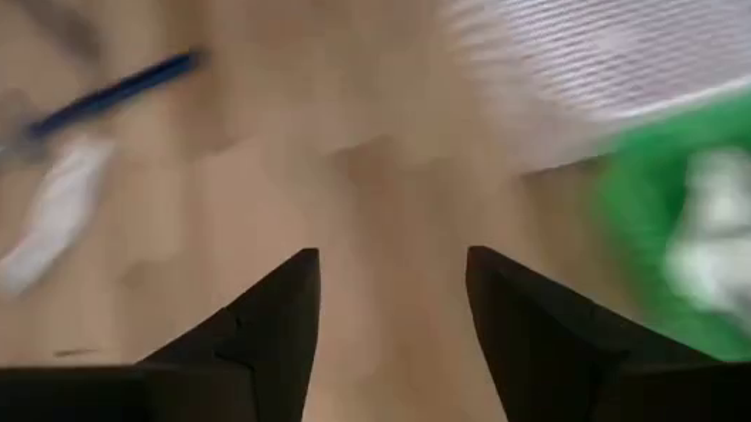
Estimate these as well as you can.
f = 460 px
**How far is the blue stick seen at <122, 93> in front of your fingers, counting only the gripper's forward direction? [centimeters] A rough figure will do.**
About 18 centimeters, forward only.

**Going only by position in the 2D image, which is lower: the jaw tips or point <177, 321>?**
Point <177, 321> is lower in the 2D image.

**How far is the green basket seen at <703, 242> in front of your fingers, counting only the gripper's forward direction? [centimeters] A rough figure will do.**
About 10 centimeters, forward only.

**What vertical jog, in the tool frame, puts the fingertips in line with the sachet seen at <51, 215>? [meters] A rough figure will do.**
For the arm to point straight at the sachet seen at <51, 215>, its up/down shift in the tool frame is 0.05 meters down.

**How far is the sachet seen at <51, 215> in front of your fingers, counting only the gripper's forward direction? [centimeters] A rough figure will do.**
About 14 centimeters, forward only.

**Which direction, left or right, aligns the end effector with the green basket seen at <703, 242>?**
It's right for the green basket seen at <703, 242>.

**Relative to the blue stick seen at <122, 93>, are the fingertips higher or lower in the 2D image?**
In the 2D image, the fingertips appear lower than the blue stick seen at <122, 93>.

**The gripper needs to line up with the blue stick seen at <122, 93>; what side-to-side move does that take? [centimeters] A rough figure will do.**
Estimate: 15 centimeters to the left.

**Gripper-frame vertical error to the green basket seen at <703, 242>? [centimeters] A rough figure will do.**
The TCP, moving up or down in the tool frame to center on the green basket seen at <703, 242>, needs to go 5 centimeters down.

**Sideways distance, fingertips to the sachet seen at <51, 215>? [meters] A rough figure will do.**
0.18 meters to the left to line up with the sachet seen at <51, 215>.

